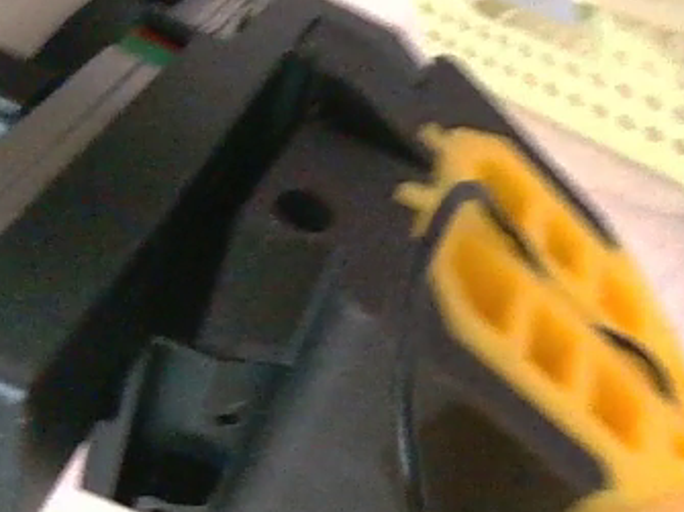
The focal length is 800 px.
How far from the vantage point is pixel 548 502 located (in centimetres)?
8.2

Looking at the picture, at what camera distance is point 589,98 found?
341mm

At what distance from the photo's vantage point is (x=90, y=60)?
8.5 cm

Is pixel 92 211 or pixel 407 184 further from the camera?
pixel 407 184

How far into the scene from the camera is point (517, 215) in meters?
0.105

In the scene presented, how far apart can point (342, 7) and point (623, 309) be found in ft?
0.183

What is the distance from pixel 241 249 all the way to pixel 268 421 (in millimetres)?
24

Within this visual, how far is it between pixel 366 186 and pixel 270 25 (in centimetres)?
2.2

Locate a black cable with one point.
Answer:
(417, 486)

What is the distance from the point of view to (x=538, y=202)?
10.6 cm

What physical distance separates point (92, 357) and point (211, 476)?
0.164ft

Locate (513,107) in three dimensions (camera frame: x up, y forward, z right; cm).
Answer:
(7.4, 39.8, 8.6)

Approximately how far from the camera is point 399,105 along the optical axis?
0.316 feet

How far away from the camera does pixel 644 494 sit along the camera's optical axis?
87 millimetres

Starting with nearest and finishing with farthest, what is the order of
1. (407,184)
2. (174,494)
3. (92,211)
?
1. (92,211)
2. (407,184)
3. (174,494)

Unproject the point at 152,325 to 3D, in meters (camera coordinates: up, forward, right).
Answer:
(-0.007, 0.078, -0.018)

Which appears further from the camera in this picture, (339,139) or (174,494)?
(174,494)

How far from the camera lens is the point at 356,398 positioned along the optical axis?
0.080 m
